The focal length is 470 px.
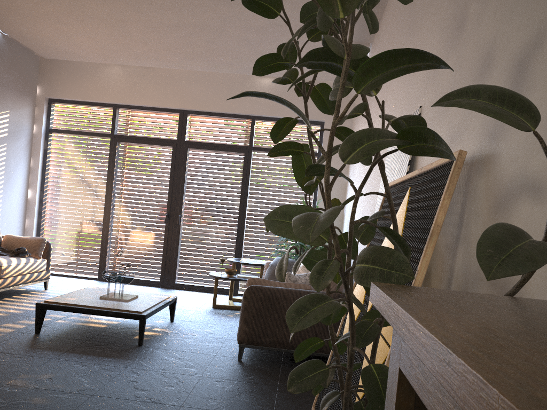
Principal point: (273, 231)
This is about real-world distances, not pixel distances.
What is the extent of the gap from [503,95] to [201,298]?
6.52 m

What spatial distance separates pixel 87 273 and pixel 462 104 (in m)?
7.88

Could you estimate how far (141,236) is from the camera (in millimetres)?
7805

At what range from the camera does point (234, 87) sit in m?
7.50

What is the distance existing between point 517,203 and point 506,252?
2.43 feet

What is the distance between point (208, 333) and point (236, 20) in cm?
343

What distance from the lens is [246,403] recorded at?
128 inches

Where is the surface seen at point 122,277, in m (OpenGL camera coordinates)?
(-1.57, -0.48, -4.92)

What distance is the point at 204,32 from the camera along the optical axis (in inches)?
222

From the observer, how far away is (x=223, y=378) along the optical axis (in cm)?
372

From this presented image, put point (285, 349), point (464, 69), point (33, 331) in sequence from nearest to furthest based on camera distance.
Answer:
point (464, 69)
point (285, 349)
point (33, 331)

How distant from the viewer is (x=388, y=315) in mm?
750

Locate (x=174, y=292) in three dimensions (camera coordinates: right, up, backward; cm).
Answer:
(-154, -96, -735)

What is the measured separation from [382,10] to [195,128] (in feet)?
12.3

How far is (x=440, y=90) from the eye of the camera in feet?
7.72

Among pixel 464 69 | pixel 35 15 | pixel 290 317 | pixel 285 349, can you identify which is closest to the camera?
pixel 290 317

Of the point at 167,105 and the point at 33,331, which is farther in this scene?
the point at 167,105

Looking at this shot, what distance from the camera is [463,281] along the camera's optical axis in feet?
5.78

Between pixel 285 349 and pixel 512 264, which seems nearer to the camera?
pixel 512 264

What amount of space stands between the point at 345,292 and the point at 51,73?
26.2 ft

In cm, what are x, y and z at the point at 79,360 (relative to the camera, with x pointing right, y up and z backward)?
(-156, -104, -379)

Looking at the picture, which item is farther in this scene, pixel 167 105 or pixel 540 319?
pixel 167 105

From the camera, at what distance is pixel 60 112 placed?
786cm
